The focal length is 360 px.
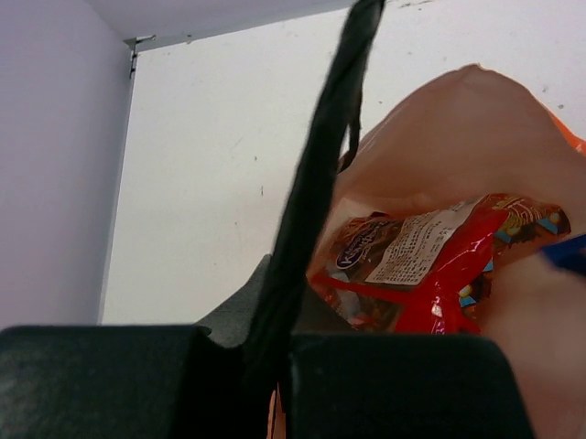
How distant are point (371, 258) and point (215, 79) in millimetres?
400

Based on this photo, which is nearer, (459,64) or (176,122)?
(459,64)

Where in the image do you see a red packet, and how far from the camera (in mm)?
(458, 274), 203 mm

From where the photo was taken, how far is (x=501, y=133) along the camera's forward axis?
0.17 m

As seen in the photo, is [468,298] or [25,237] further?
[25,237]

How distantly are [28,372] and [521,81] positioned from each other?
0.52 metres

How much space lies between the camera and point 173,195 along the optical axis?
0.48 metres

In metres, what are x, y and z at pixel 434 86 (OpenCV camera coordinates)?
(0.058, -0.058, 0.152)

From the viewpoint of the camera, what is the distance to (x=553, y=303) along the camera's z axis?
0.727ft

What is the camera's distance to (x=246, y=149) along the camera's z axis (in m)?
0.48

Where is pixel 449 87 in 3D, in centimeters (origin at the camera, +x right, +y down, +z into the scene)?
(6.5, -5.8, 15.3)

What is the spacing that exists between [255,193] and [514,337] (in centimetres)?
31.6

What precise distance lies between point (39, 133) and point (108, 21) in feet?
0.83

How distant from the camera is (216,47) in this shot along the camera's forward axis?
544 millimetres

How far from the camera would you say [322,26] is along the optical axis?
50.9 centimetres

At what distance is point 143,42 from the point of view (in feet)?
1.96

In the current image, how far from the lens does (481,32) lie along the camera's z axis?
45.0cm

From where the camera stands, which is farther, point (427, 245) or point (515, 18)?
point (515, 18)
